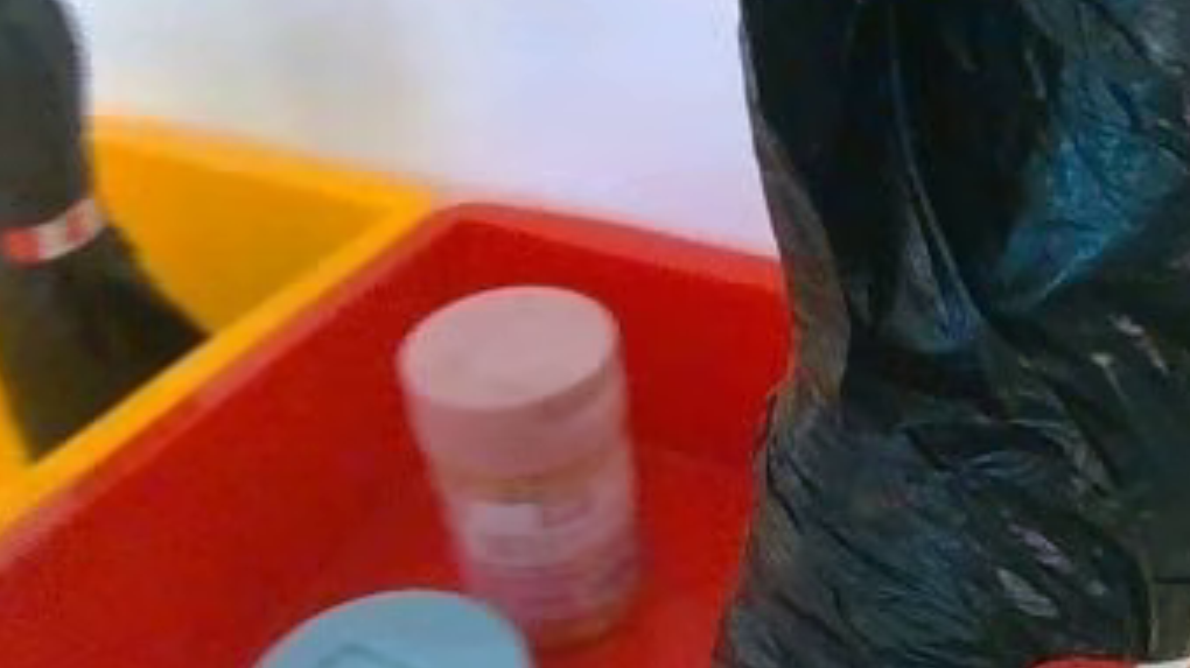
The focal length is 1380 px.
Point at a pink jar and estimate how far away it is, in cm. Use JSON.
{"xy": [512, 379], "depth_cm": 30.9}
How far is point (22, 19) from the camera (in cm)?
32.3
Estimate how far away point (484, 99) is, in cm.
39.9
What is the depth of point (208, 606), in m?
0.34
